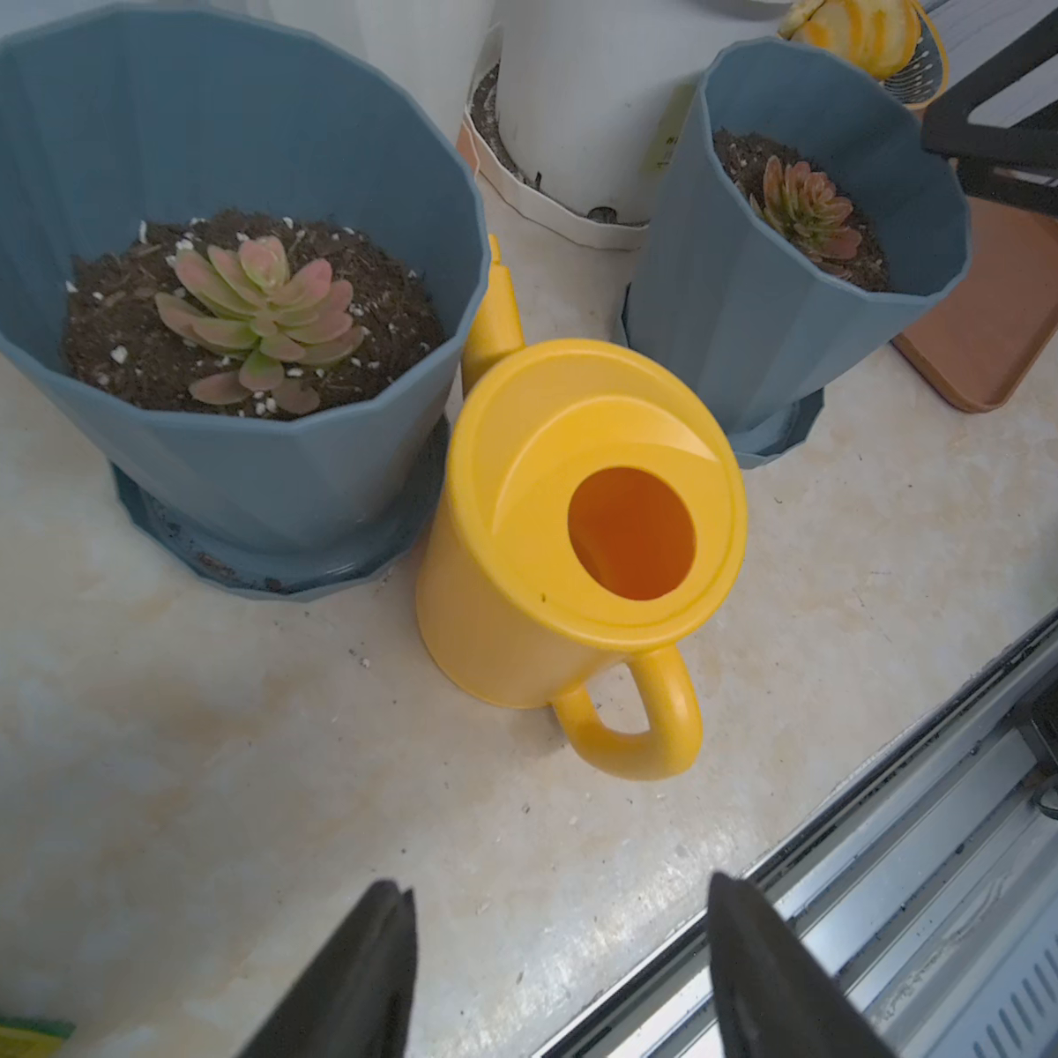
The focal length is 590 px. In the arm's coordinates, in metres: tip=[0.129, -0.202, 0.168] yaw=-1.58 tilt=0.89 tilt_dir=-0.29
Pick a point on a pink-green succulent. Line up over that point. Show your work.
Pink-green succulent: pixel (264, 311)
Where the gripper would land: (420, 844)
Error right in the image ≈ -0.070 m
Error up in the image ≈ 0.149 m
Image right, in the arm's axes = (cos(yaw), sin(yaw)) = (cos(-1.58), sin(-1.58)) = (-0.009, -1.000)
Image up, in the arm's axes = (-sin(yaw), cos(yaw)) = (1.000, -0.009)
Move = error right × image right + error up × image up = -0.070 × (-0.009, -1.000) + 0.149 × (1.000, -0.009) = (0.150, 0.069) m
New position = tip + move = (0.129, -0.202) + (0.150, 0.069) = (0.279, -0.133) m
Distance to move = √(0.150² + 0.069²) = 0.165 m
Lined up before moving (within 0.02 m)? 0.165 ≥ 0.02, so no
